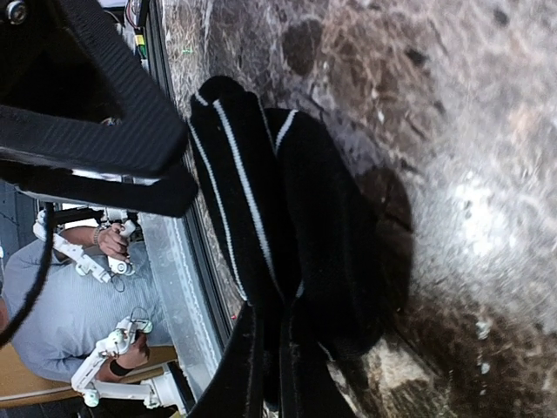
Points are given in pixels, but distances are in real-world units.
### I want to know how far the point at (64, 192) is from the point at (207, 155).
roughly 6.2 centimeters

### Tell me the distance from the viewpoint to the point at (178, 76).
roughly 17.7 centimeters

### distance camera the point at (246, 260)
roughly 7.4 centimeters

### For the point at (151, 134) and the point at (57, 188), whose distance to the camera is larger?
the point at (57, 188)

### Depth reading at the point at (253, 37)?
roughly 8.9 centimeters

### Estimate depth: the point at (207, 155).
roughly 8.0 centimeters

